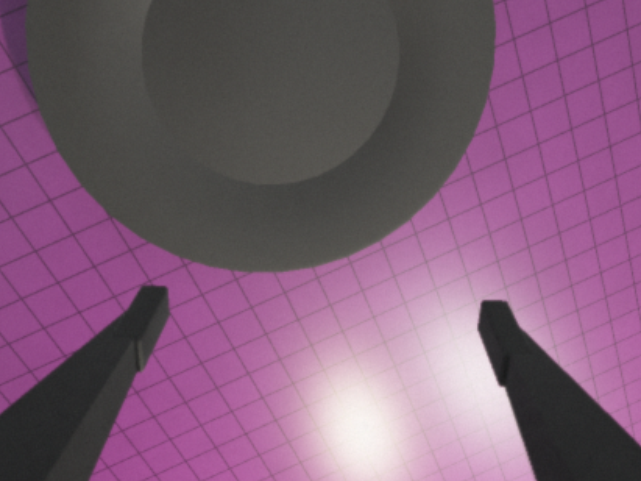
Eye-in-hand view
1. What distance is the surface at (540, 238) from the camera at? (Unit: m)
~0.387 m
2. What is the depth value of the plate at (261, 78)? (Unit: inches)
~12.2 in
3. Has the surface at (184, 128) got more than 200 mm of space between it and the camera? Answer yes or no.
yes
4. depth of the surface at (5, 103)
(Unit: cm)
~29.6 cm
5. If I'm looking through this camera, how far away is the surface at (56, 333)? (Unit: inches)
~13.9 in
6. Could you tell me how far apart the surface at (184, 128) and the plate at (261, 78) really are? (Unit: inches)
~1.8 in
